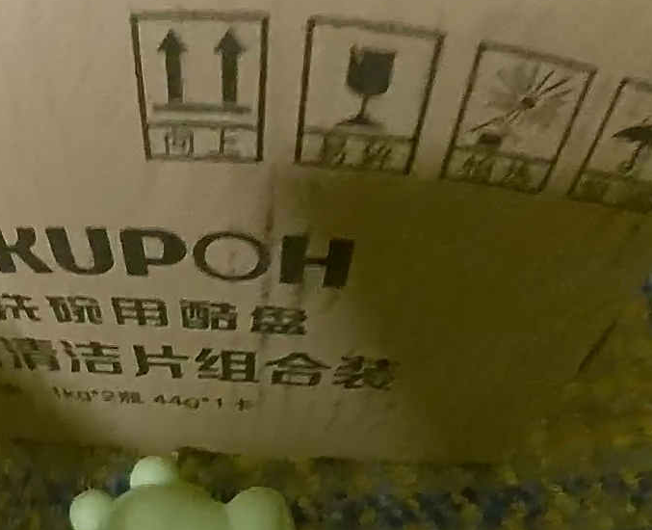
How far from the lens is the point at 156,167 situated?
0.086 m

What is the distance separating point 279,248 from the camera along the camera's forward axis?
0.101m

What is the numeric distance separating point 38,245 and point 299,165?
49mm

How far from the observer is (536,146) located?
8.4 cm

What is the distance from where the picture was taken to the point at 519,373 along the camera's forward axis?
13.2 cm

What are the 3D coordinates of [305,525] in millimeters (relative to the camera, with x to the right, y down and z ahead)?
(-5, 73, 156)

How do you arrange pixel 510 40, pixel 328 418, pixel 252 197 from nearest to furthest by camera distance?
pixel 510 40 < pixel 252 197 < pixel 328 418

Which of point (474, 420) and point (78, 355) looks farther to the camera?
point (474, 420)

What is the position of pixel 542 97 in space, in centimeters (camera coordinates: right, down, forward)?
(3.0, -2.4, 7.7)

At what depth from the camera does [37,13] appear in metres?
0.065

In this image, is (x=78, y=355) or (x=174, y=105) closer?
(x=174, y=105)

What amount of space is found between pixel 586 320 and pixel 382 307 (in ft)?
0.145

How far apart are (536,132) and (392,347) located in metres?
0.059

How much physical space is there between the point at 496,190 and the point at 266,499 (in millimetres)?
79

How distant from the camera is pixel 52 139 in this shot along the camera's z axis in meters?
0.080

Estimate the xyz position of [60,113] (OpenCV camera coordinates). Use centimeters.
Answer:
(-3.7, -2.3, 7.7)

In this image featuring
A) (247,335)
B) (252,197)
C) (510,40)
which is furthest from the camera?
(247,335)

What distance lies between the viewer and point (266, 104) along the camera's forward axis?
7.9 cm

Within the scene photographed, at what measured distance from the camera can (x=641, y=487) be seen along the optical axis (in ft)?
0.563

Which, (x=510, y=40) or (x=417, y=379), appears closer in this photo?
(x=510, y=40)

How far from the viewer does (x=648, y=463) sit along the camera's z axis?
7.01 inches

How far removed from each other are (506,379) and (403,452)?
46 millimetres

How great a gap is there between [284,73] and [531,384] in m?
0.097
